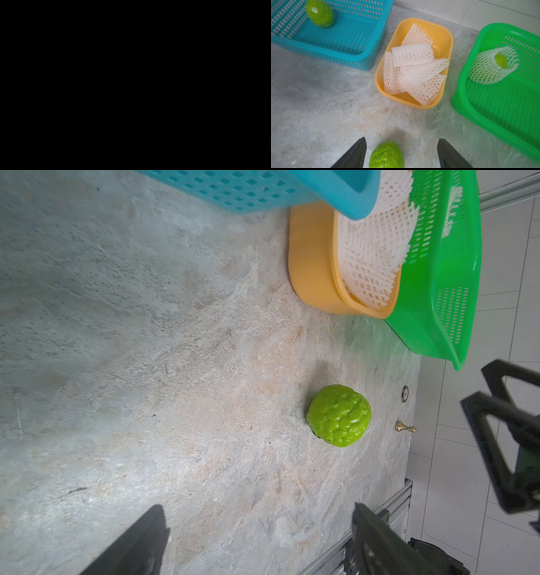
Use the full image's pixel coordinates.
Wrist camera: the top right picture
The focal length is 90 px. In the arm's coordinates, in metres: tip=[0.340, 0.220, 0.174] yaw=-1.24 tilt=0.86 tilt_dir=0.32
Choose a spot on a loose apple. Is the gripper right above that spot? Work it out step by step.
Loose apple: at (387, 154)
Where the gripper would land: (400, 135)
Error right in the image ≈ -0.027 m
Error up in the image ≈ -0.028 m
Image right, in the arm's axes = (cos(yaw), sin(yaw)) = (cos(-1.24), sin(-1.24)) = (0.325, -0.946)
Image up, in the arm's axes = (-sin(yaw), cos(yaw)) = (0.946, 0.325)
Move = error right × image right + error up × image up = -0.027 × (0.325, -0.946) + (-0.028) × (0.946, 0.325) = (-0.035, 0.016) m
New position = tip + move = (0.340, 0.220) + (-0.035, 0.016) = (0.305, 0.236) m
Length of the move = √((-0.035)² + 0.016²) = 0.038 m
Lined up (within 0.02 m)? 0.038 ≥ 0.02, so no
